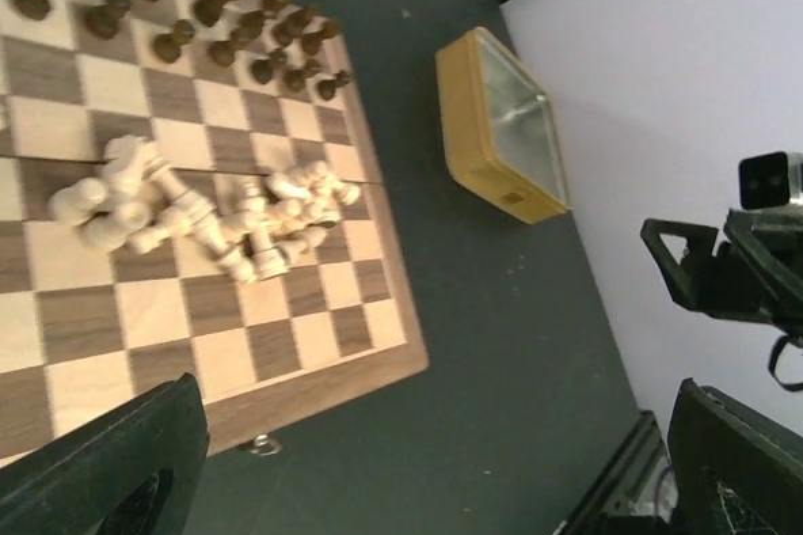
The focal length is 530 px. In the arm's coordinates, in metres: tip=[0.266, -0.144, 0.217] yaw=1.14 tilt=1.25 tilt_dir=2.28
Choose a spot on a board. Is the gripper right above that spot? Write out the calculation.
Board: pixel (101, 327)
Spot straight below the gripper: (51, 495)
Error right in the picture: about -0.005 m (measured in the arm's xy plane; from this camera angle, the point appears right of the landing spot)
Error up in the picture: about 0.064 m
Picture right, in the arm's axes = (cos(yaw), sin(yaw)) = (cos(1.14), sin(1.14)) = (0.418, 0.909)
Picture up, in the arm's axes = (-sin(yaw), cos(yaw)) = (-0.909, 0.418)
Move = error right * picture right + error up * picture up = -0.005 * (0.418, 0.909) + 0.064 * (-0.909, 0.418) = (-0.060, 0.022) m
New position = tip + move = (0.266, -0.144) + (-0.060, 0.022) = (0.206, -0.122) m
Length of the move = sqrt((-0.060)^2 + 0.022^2) = 0.064 m
Lined up (within 0.02 m)? 0.064 >= 0.02, so no
